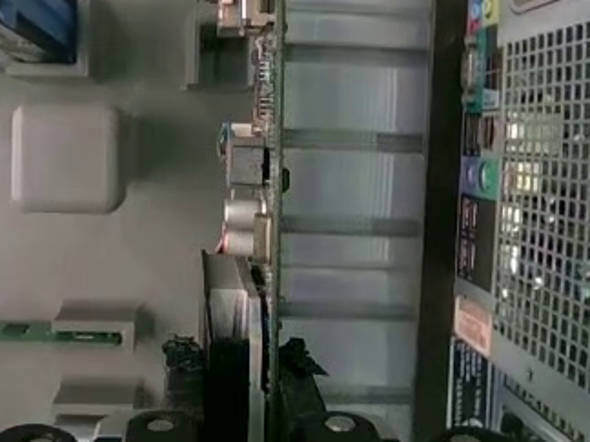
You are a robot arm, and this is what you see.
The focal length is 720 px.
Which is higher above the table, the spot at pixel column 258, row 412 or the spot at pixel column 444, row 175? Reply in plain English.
It's the spot at pixel column 258, row 412.
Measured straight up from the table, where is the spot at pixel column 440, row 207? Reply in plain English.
It's 17 mm up.
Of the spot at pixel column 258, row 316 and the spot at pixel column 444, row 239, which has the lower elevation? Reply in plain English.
It's the spot at pixel column 444, row 239.
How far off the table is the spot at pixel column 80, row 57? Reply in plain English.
It's 47 mm up.
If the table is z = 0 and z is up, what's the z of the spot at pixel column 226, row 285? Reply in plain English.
It's 184 mm up.
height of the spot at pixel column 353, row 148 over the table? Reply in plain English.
Its height is 0 mm.
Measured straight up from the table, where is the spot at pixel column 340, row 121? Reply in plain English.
It's 0 mm up.
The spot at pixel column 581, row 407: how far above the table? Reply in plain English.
Its height is 123 mm.
